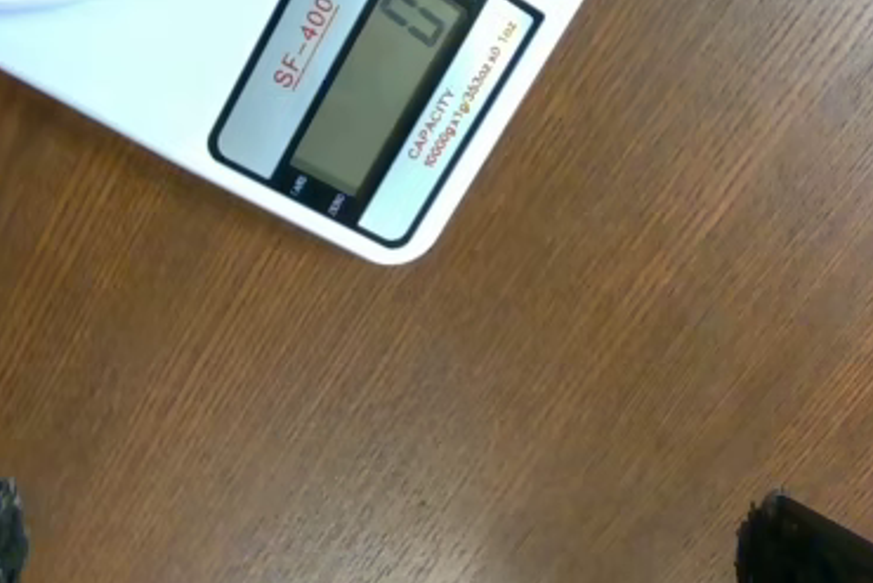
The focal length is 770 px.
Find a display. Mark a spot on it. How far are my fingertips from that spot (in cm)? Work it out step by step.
Where the fingertips would meet: at (387, 532), depth ≈ 9.5 cm
Display: at (411, 22), depth ≈ 17.9 cm
Ahead = object depth − fingertip depth = 17.9 − 9.5 = 8.4 cm
Right of the fingertips ≈ 0.5 cm
Down from the fingertips ≈ -8.9 cm
Total distance = √(ahead² + right² + down²) = √(8.4² + 0.5² + (-8.9)²) = 12.2 cm
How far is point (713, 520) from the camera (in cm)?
24.5
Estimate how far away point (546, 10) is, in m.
0.183
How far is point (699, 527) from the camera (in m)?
0.246
